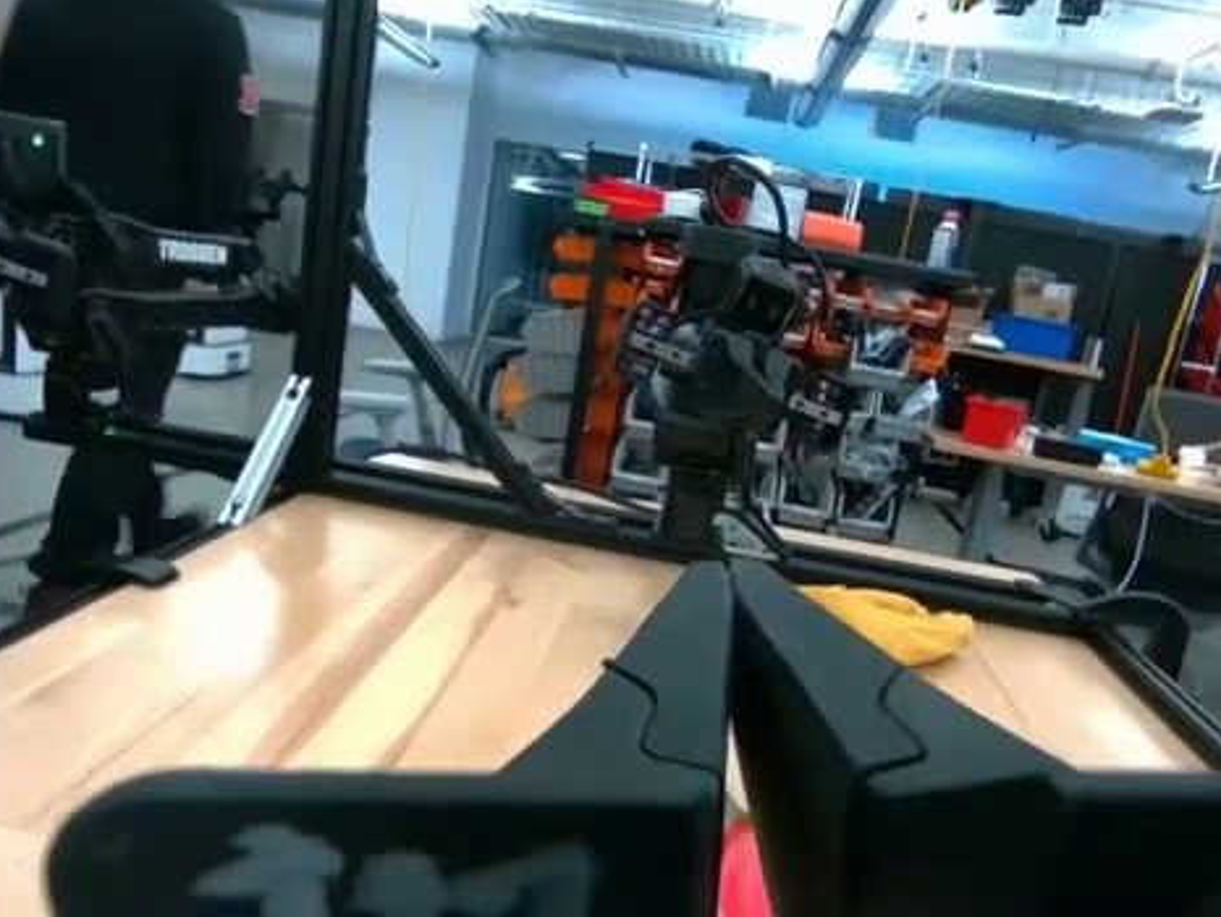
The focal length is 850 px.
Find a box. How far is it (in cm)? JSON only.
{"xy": [1041, 297], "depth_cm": 442.4}
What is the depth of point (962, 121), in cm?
484.3
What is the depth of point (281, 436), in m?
0.728
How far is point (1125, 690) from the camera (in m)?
0.660
